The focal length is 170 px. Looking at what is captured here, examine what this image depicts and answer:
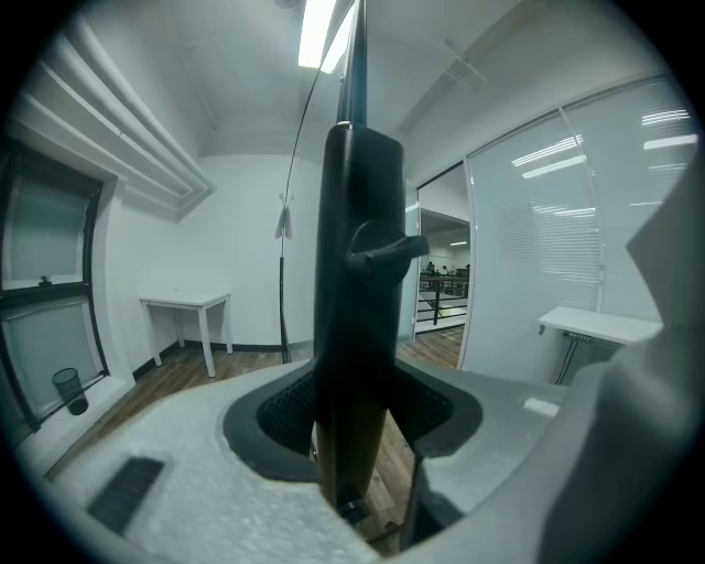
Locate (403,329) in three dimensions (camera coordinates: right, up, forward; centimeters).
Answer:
(75.6, -75.4, 235.8)

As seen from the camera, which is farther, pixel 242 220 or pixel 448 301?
pixel 448 301

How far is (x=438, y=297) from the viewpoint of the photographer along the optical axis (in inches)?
113.17

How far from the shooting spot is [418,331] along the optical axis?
2.70 m

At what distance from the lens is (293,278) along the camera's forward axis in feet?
6.38

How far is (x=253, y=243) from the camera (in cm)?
178.3

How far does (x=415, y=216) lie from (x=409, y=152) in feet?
4.09

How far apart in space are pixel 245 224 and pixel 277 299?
0.99 metres

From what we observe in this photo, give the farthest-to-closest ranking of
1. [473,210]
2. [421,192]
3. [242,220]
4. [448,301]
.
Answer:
[448,301] > [421,192] > [242,220] > [473,210]

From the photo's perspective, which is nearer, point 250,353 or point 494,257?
point 494,257

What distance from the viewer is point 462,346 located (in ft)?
5.05

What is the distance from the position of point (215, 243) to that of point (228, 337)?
1.16m

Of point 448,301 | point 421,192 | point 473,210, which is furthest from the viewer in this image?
point 448,301

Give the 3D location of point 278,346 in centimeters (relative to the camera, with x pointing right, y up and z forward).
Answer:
(-95.1, -85.7, 193.1)

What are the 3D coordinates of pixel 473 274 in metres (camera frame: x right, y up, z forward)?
(1.222, 0.046, 1.479)

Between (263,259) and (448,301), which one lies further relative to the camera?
(448,301)

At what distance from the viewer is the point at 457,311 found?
335.9cm

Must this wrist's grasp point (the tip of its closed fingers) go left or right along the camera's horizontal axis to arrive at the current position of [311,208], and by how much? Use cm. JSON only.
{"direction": "left", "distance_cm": 52.7}

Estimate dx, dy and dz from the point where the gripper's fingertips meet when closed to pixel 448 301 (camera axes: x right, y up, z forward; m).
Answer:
(2.043, -0.417, 3.144)

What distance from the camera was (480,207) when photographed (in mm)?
1358

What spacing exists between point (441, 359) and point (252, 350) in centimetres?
241.5

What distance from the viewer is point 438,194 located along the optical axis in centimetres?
268.1

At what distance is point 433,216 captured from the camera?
2919mm

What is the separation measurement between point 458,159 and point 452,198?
1488mm

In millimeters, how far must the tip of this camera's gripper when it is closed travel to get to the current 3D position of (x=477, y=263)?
1824

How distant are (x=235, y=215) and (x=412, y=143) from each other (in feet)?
9.56

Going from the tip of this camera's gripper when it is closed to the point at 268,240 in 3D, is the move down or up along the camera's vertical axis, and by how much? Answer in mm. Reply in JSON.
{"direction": "up", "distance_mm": 513}
